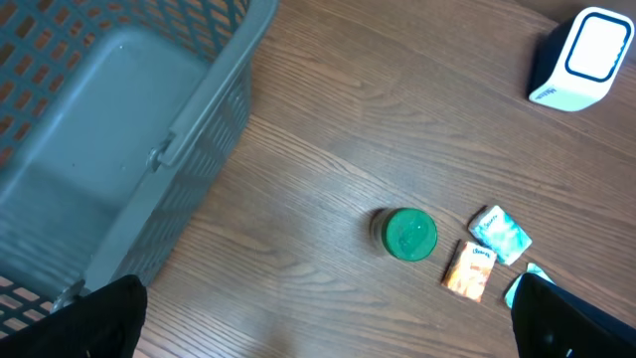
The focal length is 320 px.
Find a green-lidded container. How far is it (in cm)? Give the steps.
Pixel: (402, 227)
Opposite edges: (403, 208), (403, 260)
Size in the image = 260 - 208 = 52 px
Actual size ~ 6.3 cm
Depth = focal length * actual size / size in the image = 320 * 6.3 / 52 = 38.8 cm
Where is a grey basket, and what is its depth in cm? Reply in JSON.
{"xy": [126, 70], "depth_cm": 47.0}
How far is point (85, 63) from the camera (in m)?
0.46
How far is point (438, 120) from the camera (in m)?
0.50
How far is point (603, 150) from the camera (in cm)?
52.1
